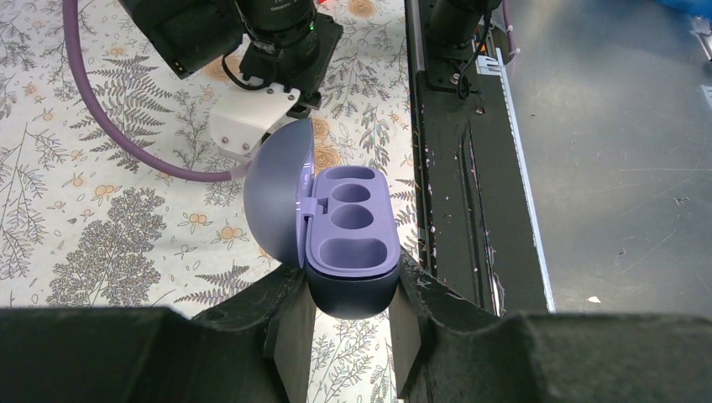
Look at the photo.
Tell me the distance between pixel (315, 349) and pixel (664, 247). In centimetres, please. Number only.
42.9
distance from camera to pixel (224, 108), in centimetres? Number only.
30.0
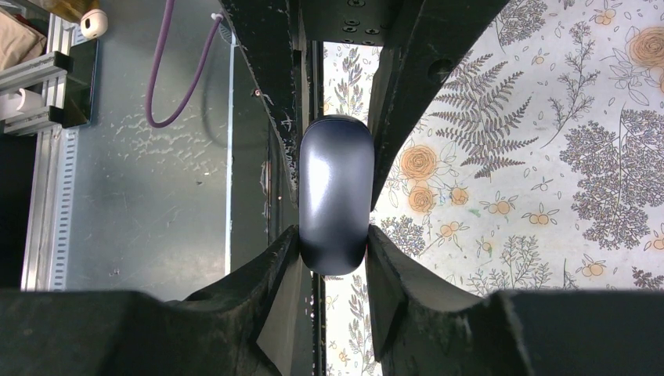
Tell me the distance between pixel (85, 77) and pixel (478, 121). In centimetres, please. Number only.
66.9
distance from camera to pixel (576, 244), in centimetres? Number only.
31.5
